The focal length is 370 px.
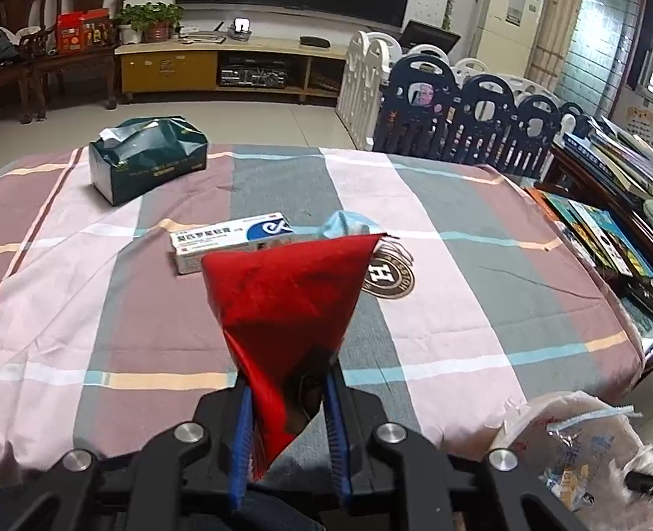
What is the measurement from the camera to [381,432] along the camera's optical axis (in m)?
0.074

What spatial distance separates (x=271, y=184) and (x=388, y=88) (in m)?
1.257

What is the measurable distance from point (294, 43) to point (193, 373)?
8.169 feet

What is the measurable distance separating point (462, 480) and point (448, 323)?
1.091 ft

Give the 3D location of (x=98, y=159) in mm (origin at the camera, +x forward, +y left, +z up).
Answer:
(406, 297, 144)

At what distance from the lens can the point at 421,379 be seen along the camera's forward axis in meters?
0.320

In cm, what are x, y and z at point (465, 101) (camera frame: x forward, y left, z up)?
(159.5, -69.8, 79.3)

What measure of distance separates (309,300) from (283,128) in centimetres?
202.3

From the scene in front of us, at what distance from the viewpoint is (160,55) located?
181.5cm

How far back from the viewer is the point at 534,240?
0.562 meters

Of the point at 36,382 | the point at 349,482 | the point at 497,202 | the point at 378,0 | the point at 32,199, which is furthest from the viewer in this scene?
the point at 378,0

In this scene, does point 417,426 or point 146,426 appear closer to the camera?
point 146,426

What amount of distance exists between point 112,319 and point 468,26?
3318 mm

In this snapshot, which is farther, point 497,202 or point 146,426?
point 497,202

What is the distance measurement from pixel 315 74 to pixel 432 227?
209.8 cm

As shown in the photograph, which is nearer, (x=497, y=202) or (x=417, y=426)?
(x=417, y=426)

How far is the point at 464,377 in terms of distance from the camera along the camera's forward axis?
32.8 centimetres

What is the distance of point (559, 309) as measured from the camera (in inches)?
17.22

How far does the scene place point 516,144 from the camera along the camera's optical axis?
1787 millimetres

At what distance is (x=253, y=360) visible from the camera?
96mm

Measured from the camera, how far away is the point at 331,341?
9.7 centimetres

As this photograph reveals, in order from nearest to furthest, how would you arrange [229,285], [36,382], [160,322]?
[229,285]
[36,382]
[160,322]

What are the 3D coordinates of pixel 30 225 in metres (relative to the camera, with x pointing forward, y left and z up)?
(0.366, 0.382, 0.055)
